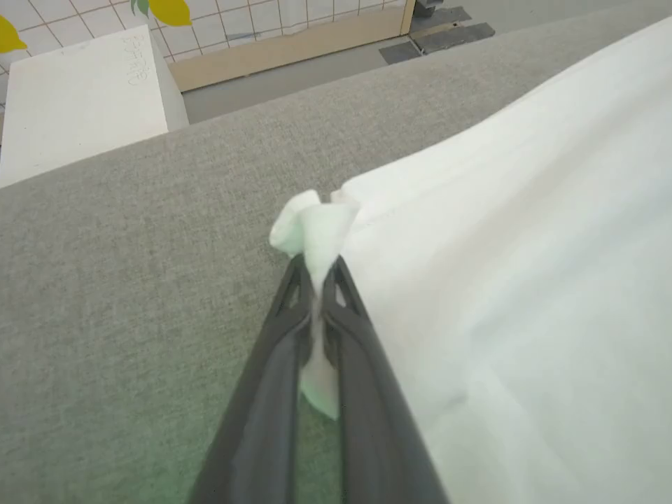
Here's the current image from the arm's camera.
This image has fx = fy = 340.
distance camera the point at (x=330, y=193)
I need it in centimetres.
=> 12.9 cm.
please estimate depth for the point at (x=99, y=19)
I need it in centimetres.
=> 46.2 cm.
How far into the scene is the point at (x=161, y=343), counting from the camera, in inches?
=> 4.2 in.
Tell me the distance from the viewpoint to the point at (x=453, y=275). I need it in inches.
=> 4.6 in.
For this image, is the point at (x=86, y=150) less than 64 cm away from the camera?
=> Yes.
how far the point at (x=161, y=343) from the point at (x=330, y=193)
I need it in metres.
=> 0.078 m.
